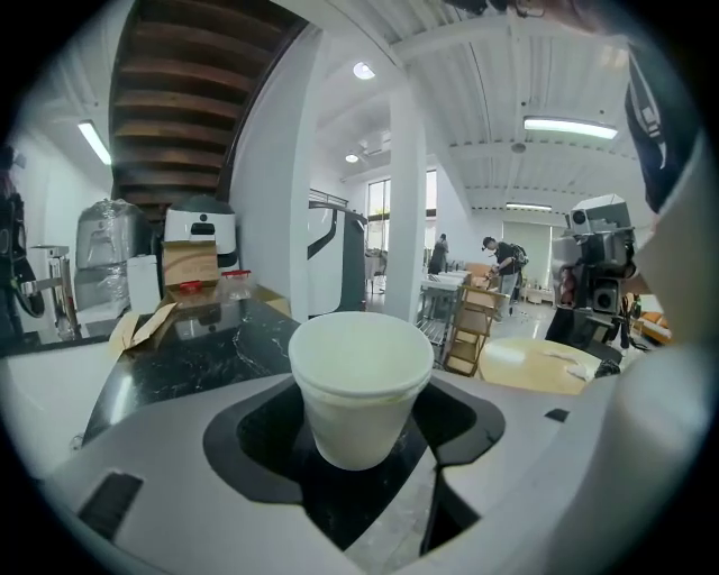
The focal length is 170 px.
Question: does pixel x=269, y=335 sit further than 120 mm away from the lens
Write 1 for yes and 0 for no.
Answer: 1

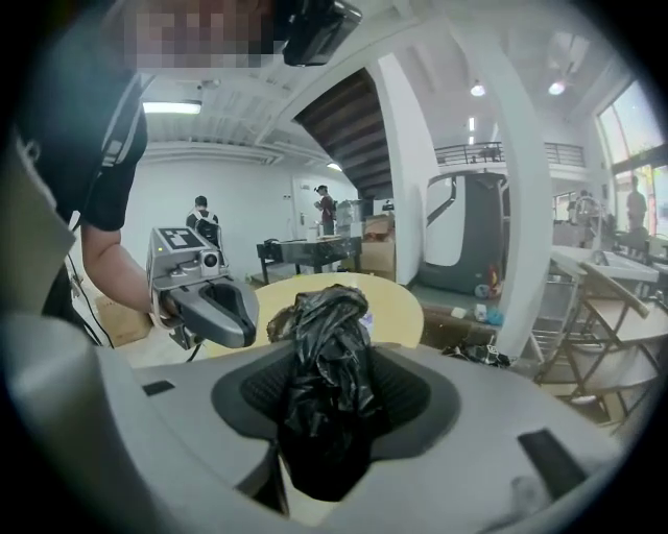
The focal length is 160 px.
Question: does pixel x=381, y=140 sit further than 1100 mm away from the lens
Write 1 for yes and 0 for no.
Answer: 1

